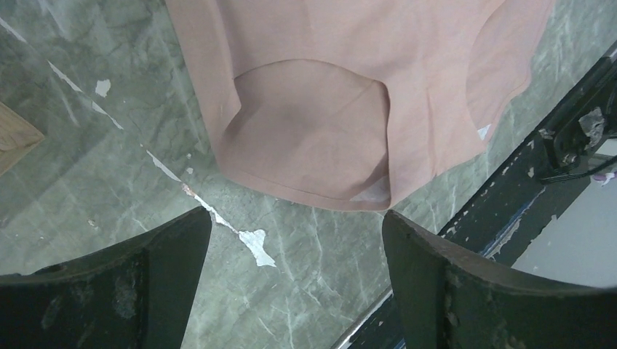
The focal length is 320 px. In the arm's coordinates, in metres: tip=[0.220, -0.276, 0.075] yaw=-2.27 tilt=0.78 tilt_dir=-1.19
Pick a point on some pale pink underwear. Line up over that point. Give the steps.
Pale pink underwear: pixel (354, 90)
Going straight down, the gripper lands at: (257, 183)
Error right in the image ≈ 0.069 m
Error up in the image ≈ 0.061 m
Image right, in the arm's axes = (cos(yaw), sin(yaw)) = (cos(-2.27), sin(-2.27)) = (-0.644, -0.765)
Image up, in the arm's axes = (-sin(yaw), cos(yaw)) = (0.765, -0.644)
Move = error right * image right + error up * image up = 0.069 * (-0.644, -0.765) + 0.061 * (0.765, -0.644) = (0.002, -0.092) m
Target = tip + move = (0.220, -0.276) + (0.002, -0.092) = (0.222, -0.368) m
Length of the move = sqrt(0.002^2 + (-0.092)^2) = 0.092 m
Already lined up (within 0.02 m)? 0.092 >= 0.02, so no
